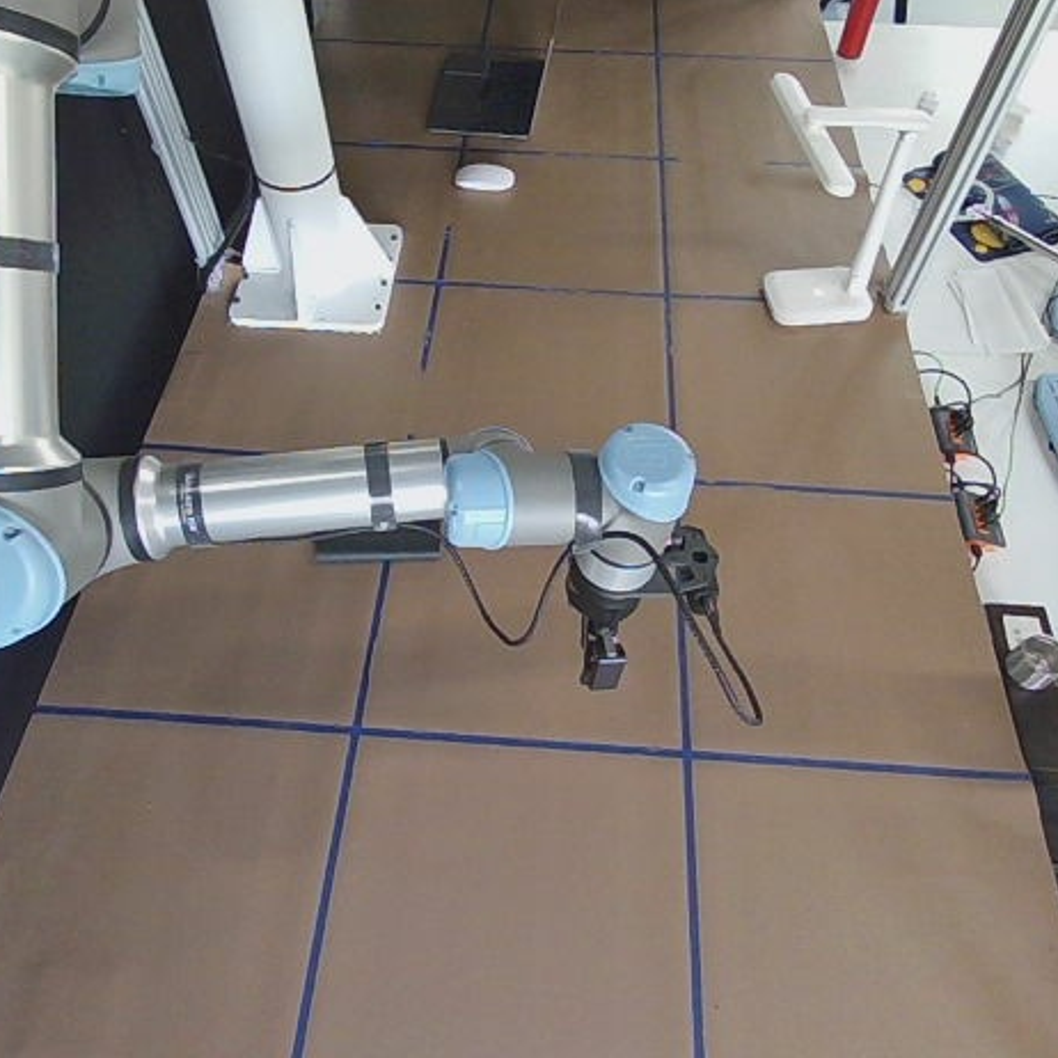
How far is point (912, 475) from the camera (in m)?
1.246
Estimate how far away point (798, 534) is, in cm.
118.7
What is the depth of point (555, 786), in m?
0.986
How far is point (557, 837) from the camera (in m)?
0.954
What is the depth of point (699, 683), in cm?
105.9
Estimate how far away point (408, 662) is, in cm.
107.5
